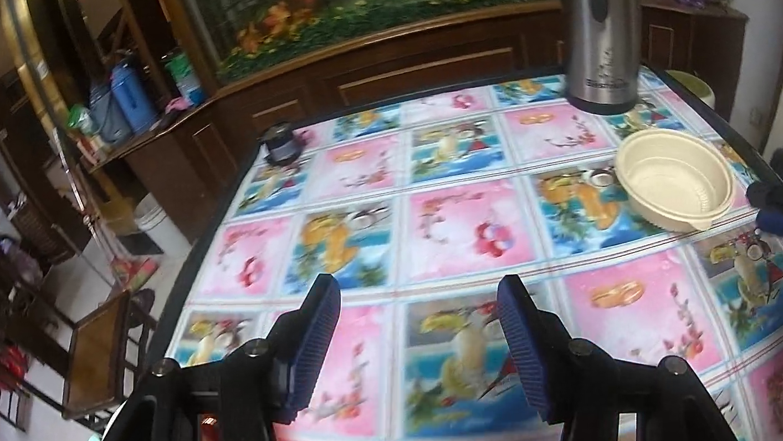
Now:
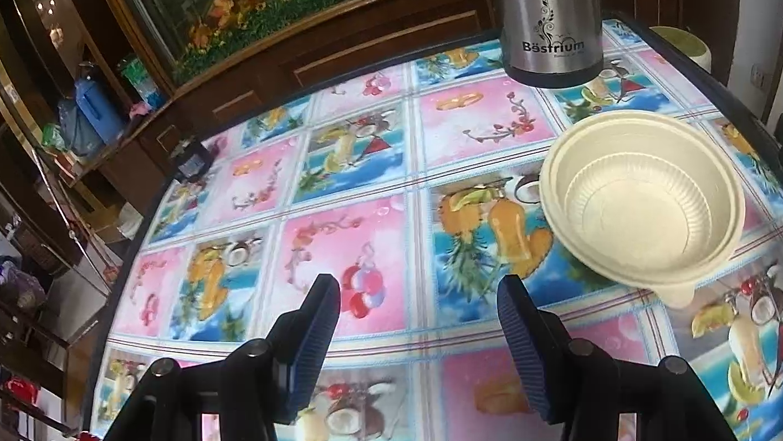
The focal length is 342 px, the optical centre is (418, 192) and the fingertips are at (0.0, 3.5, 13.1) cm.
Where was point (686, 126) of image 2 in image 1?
[701, 142]
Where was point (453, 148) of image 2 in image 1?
[540, 150]
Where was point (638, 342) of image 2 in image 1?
[680, 264]
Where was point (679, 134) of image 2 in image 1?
[697, 146]
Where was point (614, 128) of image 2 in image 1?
[655, 140]
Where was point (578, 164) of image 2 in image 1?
[633, 161]
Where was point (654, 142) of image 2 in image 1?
[680, 151]
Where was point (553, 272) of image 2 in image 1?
[623, 225]
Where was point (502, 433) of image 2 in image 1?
[612, 319]
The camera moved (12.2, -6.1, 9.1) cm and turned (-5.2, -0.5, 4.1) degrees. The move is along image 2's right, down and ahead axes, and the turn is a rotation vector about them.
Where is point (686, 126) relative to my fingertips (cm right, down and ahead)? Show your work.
Match in image 1: (701, 142)
Lens distortion: too large to triangulate
Depth ≈ 19.1 cm
Right of the camera ≈ 19.7 cm
Down from the camera ≈ -4.8 cm
Offset = (right, down, depth) - fingertips = (19.7, -4.8, 19.1) - (0.0, 3.5, 13.1) = (19.7, -8.3, 6.0) cm
Between the fingers? no
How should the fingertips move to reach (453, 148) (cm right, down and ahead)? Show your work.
Match in image 1: (540, 150)
Lens distortion: too large to triangulate
Depth ≈ 31.6 cm
Right of the camera = (x - centre x) × depth / focal length = (453 - 418) × 31.6 / 342 = 3.2 cm
Down from the camera = (y - centre y) × depth / focal length = (148 - 192) × 31.6 / 342 = -4.1 cm
Offset = (right, down, depth) - fingertips = (3.2, -4.1, 31.6) - (0.0, 3.5, 13.1) = (3.2, -7.6, 18.5) cm
Between the fingers? no
